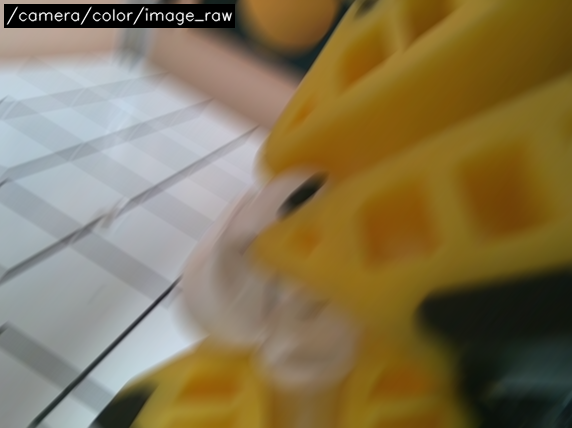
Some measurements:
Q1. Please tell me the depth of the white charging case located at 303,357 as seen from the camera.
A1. 0.074 m.

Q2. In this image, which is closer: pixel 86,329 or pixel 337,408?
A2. Pixel 337,408.

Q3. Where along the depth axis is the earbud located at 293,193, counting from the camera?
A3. 0.068 m.

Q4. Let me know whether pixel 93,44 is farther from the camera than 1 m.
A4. No.

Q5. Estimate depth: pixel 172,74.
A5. 0.736 m.

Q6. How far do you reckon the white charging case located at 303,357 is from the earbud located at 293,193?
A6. 0.033 m.

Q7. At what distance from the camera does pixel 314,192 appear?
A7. 0.068 m.

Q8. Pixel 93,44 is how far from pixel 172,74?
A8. 0.145 m.

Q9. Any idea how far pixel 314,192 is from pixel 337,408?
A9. 0.040 m.

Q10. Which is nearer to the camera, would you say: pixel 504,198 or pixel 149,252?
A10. Pixel 504,198.

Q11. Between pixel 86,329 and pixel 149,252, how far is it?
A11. 0.097 m.

